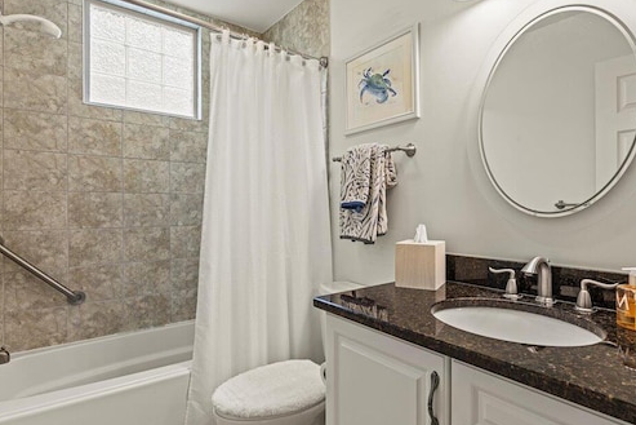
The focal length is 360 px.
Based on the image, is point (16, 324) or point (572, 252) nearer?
point (572, 252)

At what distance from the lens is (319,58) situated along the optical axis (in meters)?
2.16

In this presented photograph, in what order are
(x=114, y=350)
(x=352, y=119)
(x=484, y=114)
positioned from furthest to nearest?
(x=114, y=350), (x=352, y=119), (x=484, y=114)

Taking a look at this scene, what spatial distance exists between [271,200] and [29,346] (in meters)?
1.51

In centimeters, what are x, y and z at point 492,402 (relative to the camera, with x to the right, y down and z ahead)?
(35, 38, 71)

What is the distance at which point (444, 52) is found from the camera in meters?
1.42

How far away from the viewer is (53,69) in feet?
7.04

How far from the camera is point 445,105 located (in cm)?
142

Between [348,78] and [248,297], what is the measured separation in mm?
1253

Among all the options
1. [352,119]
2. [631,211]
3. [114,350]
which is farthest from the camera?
[114,350]

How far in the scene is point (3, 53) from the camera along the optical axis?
2020 millimetres

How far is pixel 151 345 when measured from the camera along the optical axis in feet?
7.92

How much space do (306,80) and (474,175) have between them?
116cm

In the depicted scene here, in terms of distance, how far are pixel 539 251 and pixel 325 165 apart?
1.25 metres

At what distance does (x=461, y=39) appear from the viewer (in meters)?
1.35

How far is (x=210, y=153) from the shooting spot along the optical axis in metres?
1.80

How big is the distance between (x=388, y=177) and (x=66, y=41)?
6.49 feet

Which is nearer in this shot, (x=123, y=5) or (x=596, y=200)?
(x=596, y=200)

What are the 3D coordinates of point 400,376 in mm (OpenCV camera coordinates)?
(212, 414, 913)

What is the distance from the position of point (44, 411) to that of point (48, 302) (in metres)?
0.86

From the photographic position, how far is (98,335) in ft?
7.51

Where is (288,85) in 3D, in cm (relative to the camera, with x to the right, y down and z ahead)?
(-15, -69, 201)

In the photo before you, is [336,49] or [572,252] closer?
[572,252]
